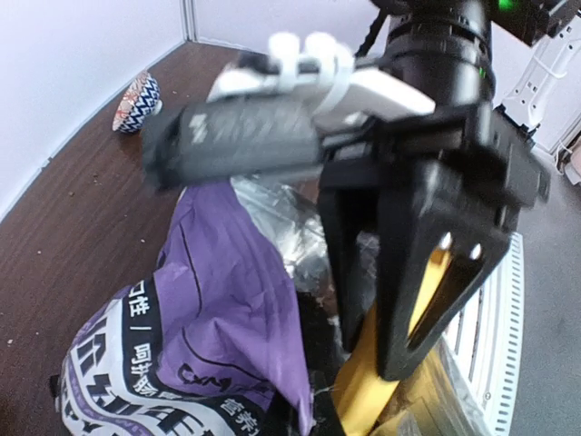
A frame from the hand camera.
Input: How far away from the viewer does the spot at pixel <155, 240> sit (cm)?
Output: 37.1 cm
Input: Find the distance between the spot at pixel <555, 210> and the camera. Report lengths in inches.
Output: 18.8 in
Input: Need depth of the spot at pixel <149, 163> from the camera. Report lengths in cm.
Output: 7.3 cm
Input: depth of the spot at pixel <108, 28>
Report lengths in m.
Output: 0.450 m
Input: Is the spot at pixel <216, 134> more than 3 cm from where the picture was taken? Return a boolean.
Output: true
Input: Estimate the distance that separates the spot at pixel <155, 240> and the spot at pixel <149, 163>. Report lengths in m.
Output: 0.335 m
